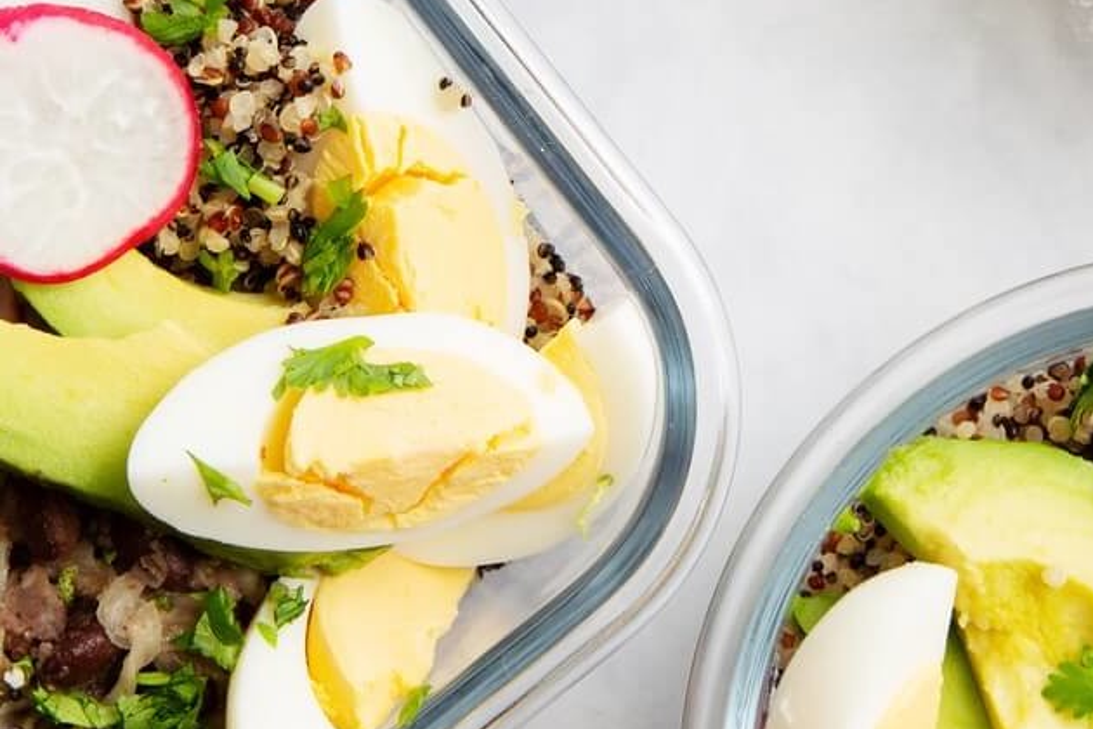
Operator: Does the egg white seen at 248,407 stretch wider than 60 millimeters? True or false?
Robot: False.
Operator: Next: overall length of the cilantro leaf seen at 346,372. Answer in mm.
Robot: 18
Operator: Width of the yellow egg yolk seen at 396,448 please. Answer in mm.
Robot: 21
